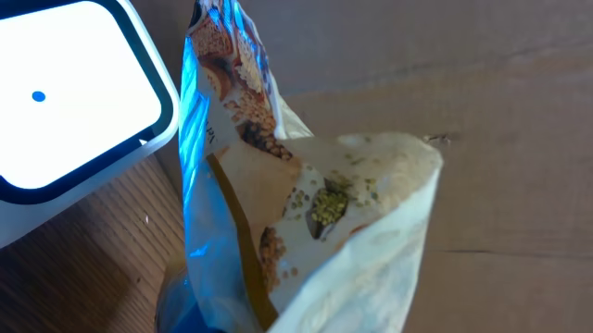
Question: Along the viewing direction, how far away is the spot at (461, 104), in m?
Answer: 0.177 metres.

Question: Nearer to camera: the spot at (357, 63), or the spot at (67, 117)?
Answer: The spot at (67, 117).

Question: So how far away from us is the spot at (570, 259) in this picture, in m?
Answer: 0.204 metres.

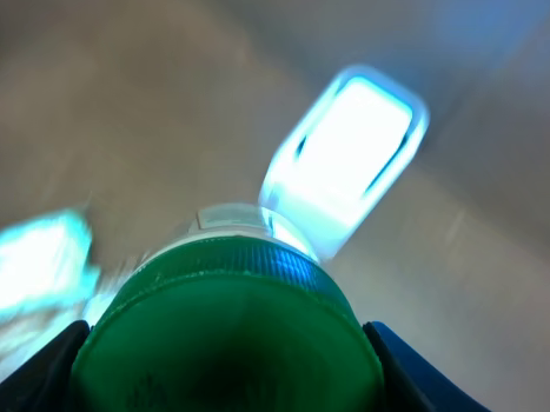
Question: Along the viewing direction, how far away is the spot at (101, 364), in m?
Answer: 0.068 metres.

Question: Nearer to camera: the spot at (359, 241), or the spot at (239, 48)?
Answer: The spot at (359, 241).

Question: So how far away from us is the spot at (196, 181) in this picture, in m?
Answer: 0.390 metres.

